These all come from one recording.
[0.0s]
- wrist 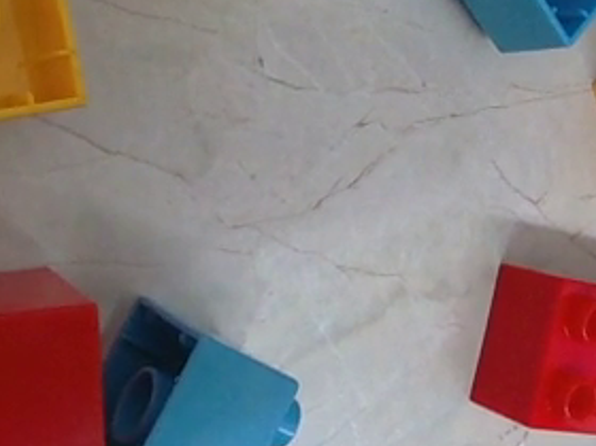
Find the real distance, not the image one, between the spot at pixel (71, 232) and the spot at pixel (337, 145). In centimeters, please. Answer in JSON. {"estimate_cm": 5.4}
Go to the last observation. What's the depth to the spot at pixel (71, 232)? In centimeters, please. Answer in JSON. {"estimate_cm": 14.2}
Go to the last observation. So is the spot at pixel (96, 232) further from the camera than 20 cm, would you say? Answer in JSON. {"estimate": false}
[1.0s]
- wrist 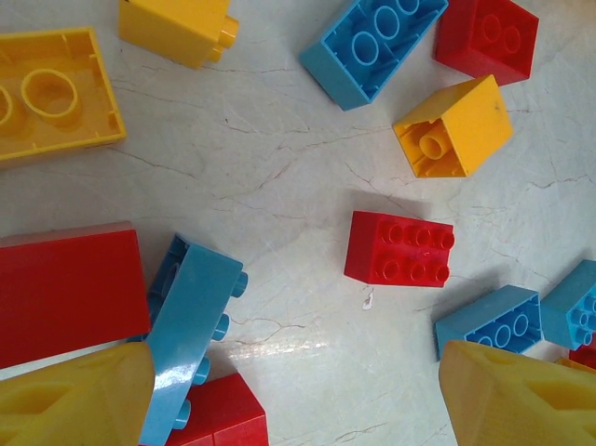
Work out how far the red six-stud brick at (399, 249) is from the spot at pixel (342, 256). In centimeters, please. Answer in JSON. {"estimate_cm": 2.6}
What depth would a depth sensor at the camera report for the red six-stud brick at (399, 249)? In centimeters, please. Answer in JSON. {"estimate_cm": 16.6}
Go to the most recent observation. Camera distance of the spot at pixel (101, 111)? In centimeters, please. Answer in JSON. {"estimate_cm": 11.7}
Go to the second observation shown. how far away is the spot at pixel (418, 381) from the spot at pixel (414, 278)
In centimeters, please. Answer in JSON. {"estimate_cm": 7.6}
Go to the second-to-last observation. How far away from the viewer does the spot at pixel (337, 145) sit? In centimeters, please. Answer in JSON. {"estimate_cm": 16.5}
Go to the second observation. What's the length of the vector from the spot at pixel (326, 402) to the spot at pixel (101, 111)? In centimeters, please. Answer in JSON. {"estimate_cm": 16.0}
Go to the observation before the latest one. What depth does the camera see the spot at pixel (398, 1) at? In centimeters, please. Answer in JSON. {"estimate_cm": 16.8}
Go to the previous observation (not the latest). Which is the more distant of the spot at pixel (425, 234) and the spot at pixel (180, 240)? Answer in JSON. {"estimate": "spot at pixel (425, 234)"}
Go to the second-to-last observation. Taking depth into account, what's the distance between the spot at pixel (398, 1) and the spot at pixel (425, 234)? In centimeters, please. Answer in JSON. {"estimate_cm": 4.8}
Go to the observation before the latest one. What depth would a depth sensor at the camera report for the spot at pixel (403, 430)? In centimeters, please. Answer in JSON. {"estimate_cm": 18.1}
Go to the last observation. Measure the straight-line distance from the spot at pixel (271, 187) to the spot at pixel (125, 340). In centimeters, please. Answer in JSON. {"estimate_cm": 8.1}
